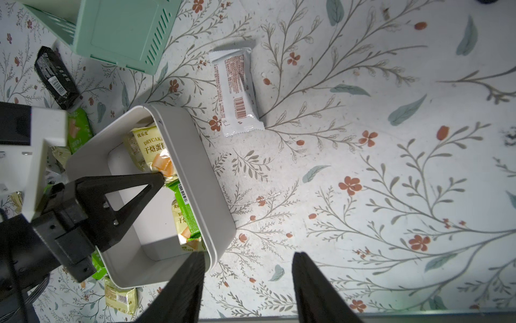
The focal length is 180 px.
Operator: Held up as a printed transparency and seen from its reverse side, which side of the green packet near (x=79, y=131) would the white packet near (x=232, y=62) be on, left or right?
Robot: Left.
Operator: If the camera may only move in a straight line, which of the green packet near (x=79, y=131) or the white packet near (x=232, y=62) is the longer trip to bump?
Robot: The green packet.
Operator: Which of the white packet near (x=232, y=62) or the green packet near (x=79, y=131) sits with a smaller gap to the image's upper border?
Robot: The white packet.
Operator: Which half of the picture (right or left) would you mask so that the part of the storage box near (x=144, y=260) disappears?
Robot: Left.
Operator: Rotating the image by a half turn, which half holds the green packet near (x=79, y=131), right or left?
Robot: Right.
